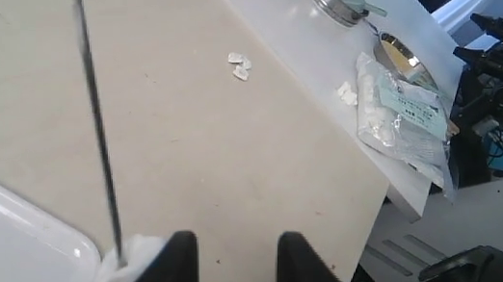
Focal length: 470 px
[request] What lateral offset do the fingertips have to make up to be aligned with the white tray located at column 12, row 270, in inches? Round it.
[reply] To be in line with the white tray located at column 12, row 270, the fingertips should slide 7 inches to the left.
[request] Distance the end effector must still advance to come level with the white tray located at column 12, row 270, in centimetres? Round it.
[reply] In the pointing direction, the distance still to close between the jaws and the white tray located at column 12, row 270 is 22 centimetres.
